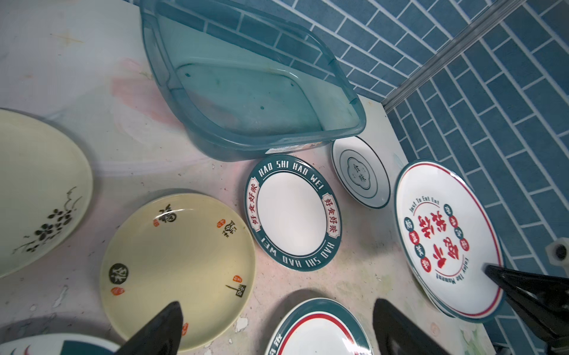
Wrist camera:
**From where this photo was taken, how far away is the pale yellow plate at pixel (178, 261)? Use mm.**
224

**From where this photo was taken, how far away is the surface at (424, 184)? Use mm.**
273

**From where this photo was taken, how far away is the surface at (274, 94)? Use mm.**
417

